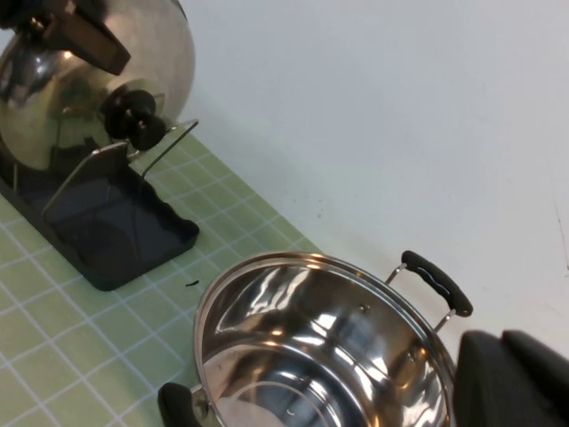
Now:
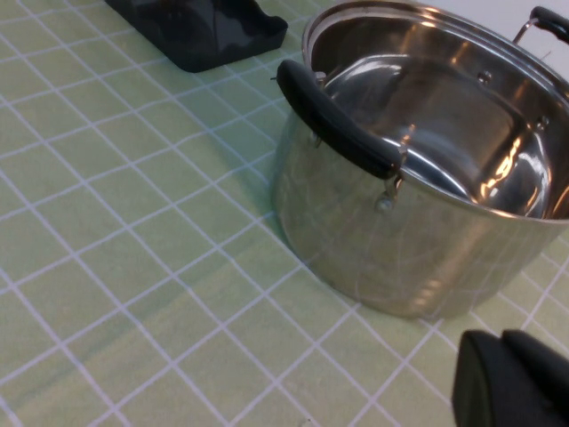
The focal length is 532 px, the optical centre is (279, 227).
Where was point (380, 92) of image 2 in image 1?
[278, 316]
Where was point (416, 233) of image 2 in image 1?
out of view
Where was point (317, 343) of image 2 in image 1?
out of view
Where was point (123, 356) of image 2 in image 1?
out of view
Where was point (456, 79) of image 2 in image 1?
[341, 308]
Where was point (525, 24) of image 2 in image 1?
[396, 269]
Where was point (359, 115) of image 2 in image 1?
[260, 333]
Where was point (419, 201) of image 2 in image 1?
out of view
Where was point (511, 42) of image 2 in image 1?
[384, 284]
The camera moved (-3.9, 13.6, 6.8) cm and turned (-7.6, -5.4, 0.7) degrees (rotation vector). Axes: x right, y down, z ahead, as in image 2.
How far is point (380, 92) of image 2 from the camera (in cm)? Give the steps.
In image 1: (278, 316)
Lens distortion: small
Without the rotation = (278, 316) rotated by (7.6, 5.4, -0.7) degrees = (329, 245)
Parallax in y = 245 - 92 = 153 px
Pixels from centre = 245 - 227 = 18 px
Depth = (focal length · move down - pixels from centre · move ahead) / parallax = (532 · 13.6 - 18 · 6.8) / 153 = (7235.2 - 122.4) / 153 = 7112.8 / 153 = 46.5 cm
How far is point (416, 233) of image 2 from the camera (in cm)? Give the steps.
In image 1: out of view, so can't triangulate
Estimated depth ≈ 31.4 cm
